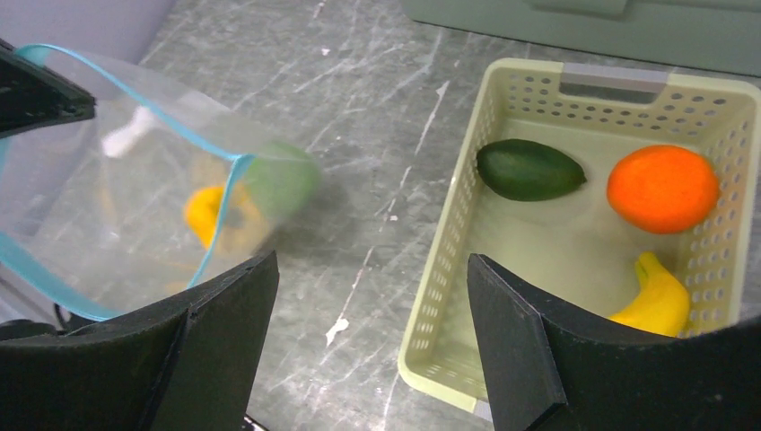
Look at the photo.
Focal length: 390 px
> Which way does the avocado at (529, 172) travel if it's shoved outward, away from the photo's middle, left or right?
right
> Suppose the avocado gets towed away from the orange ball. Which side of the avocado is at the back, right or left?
right
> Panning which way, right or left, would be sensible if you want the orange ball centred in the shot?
right
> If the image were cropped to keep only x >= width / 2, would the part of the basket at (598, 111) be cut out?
no
